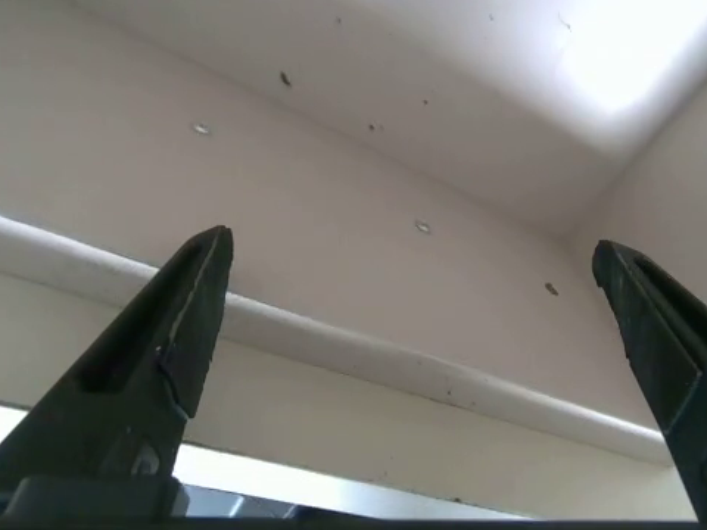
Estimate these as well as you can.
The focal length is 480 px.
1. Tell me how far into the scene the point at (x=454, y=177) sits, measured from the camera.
It's 254 millimeters away.
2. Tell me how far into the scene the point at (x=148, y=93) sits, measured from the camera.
It's 184 millimeters away.
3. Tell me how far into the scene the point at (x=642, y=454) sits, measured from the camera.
It's 179 millimeters away.
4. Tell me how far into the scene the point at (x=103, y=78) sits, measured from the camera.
It's 177 millimeters away.
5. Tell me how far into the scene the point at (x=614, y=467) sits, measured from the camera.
It's 171 millimeters away.
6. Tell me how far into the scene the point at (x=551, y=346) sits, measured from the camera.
It's 183 millimeters away.
